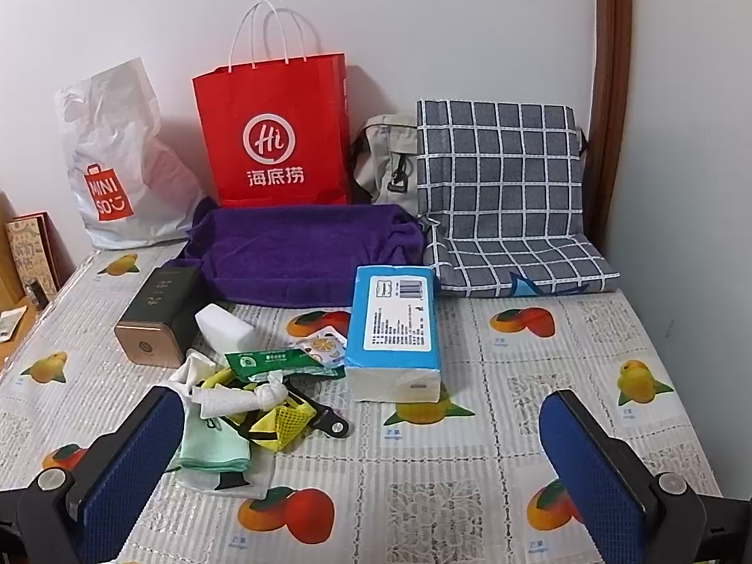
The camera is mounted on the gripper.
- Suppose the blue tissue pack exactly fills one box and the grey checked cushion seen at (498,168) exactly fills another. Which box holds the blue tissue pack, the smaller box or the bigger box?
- The smaller box.
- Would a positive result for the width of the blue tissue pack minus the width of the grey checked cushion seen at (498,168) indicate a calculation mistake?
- Yes.
